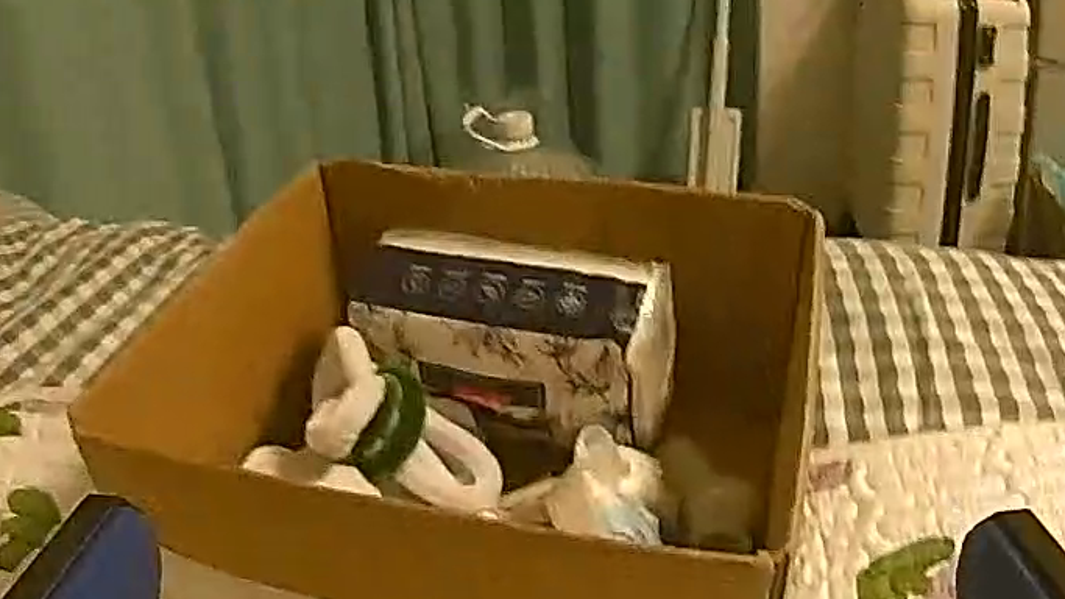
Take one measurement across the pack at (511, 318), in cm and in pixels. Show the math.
Real span ≈ 6.8 cm
Opposite edges: (498, 422), (521, 246)
Span in pixels = sqrt((521 - 498)^2 + (422 - 246)^2) = 177 px
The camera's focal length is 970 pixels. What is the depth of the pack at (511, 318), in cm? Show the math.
Distance from the camera = focal length * real span / span in pixels = 970 * 6.8 / 177 = 37.3 cm
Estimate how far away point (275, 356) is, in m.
0.39
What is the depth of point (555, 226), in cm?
40.3
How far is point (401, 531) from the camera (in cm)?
24.4
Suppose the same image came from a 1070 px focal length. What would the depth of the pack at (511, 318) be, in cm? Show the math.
Distance from the camera = focal length * real span / span in pixels = 1070 * 6.8 / 177 = 41.1 cm
